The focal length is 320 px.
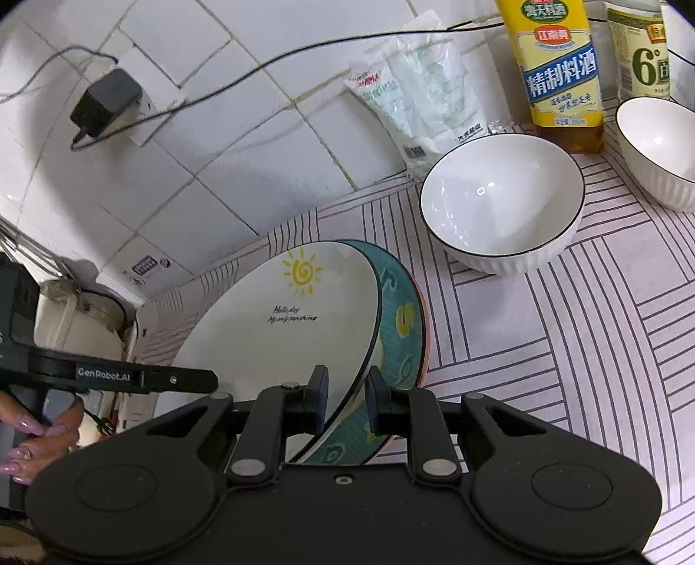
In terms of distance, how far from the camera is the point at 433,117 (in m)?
0.235

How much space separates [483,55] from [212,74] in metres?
0.267

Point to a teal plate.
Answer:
(402,330)

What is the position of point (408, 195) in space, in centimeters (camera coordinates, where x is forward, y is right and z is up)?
(31.0, 7.0, 10.7)

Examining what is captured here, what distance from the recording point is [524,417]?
73 mm

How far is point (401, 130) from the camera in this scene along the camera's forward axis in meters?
0.252

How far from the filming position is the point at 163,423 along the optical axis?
7.0 centimetres

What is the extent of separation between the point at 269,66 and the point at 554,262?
0.302 metres

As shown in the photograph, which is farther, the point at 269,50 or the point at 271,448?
the point at 269,50

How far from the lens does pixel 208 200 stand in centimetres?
37.4

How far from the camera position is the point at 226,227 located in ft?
1.351

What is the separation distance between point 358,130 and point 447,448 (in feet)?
1.055

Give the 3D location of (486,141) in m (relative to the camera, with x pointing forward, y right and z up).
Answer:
(0.212, 0.115, 0.126)

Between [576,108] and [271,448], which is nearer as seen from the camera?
[271,448]

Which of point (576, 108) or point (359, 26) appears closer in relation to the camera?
point (576, 108)

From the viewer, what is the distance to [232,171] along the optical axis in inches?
13.51

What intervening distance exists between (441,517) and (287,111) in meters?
0.342

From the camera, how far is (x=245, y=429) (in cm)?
7.0

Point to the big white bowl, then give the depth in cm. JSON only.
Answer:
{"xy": [500, 200], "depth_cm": 22.3}
